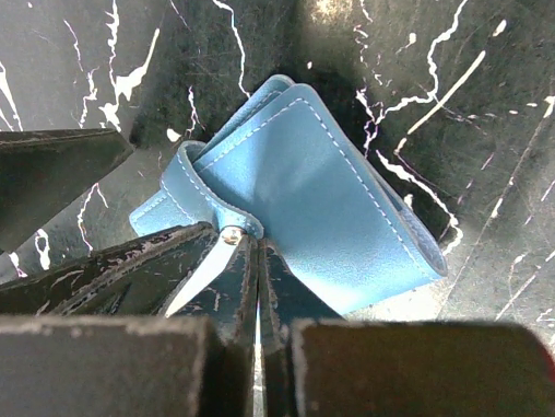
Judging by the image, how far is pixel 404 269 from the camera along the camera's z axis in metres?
0.13

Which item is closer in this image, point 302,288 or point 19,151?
point 302,288

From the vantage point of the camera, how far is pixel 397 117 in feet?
0.41

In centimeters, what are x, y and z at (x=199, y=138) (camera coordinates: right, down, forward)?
(-2.9, -2.6, 15.9)

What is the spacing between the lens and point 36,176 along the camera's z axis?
150mm

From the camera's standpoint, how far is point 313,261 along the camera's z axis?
14.2 centimetres

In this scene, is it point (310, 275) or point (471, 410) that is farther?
point (310, 275)

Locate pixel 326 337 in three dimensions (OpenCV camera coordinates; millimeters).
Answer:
(4, 10, 34)

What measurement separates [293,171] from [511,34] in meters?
0.07

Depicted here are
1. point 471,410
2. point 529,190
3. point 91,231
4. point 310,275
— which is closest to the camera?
point 471,410

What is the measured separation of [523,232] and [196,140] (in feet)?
0.37

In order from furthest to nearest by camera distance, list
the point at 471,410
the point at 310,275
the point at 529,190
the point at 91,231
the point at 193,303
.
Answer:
the point at 91,231 → the point at 310,275 → the point at 529,190 → the point at 193,303 → the point at 471,410

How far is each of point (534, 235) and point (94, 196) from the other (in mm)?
182

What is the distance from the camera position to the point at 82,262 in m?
0.11

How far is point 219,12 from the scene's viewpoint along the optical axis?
0.13 metres

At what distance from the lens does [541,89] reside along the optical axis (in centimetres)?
10.5

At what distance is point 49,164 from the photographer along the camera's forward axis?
15.1 centimetres

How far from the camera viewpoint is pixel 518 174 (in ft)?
0.39

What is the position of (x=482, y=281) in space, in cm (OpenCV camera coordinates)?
(6.6, 2.3, 14.0)

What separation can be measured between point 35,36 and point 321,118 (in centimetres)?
13.0

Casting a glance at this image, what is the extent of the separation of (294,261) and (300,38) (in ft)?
0.23

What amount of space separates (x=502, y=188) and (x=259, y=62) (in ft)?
0.26

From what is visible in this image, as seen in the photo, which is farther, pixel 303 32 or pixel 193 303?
pixel 303 32
